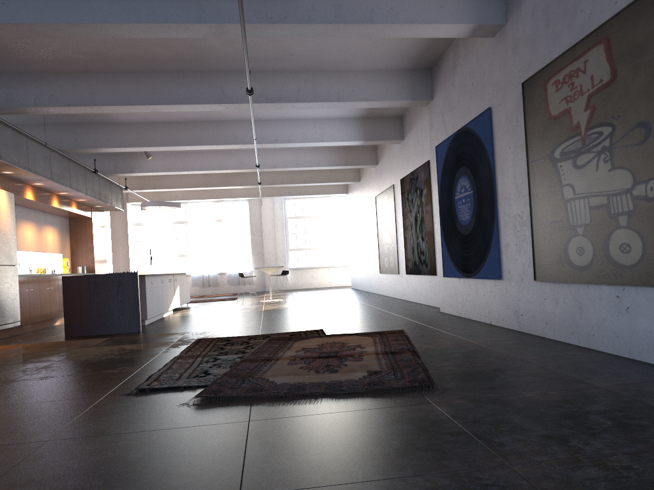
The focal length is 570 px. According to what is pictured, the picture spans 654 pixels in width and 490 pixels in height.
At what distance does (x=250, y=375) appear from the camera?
4.57m

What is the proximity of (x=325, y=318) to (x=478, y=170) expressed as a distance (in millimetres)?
3629

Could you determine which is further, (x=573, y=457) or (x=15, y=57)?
(x=15, y=57)

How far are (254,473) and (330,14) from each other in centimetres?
508

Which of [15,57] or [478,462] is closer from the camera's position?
[478,462]

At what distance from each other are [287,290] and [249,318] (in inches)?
470

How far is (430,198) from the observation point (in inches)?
410

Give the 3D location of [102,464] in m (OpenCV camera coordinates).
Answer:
(-1.17, 0.98, 2.67)

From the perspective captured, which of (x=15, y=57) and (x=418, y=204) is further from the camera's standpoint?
(x=418, y=204)

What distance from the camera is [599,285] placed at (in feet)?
15.9

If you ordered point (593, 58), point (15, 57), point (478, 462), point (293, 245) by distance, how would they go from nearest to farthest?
1. point (478, 462)
2. point (593, 58)
3. point (15, 57)
4. point (293, 245)

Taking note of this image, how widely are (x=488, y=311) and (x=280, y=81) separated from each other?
15.6 feet

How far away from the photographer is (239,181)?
1730 cm

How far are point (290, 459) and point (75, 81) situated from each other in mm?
7829

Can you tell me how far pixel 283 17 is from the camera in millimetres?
5997

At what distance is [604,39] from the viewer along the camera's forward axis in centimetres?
456

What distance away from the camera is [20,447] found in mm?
3030

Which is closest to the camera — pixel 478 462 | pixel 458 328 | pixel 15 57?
pixel 478 462

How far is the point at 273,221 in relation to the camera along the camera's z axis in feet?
75.0

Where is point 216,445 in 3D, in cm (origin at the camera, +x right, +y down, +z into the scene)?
(-68, 95, 287)

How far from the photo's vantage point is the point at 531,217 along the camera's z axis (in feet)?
19.6

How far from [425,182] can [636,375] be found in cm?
718

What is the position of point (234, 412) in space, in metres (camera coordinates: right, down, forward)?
(-0.72, 0.96, 3.51)
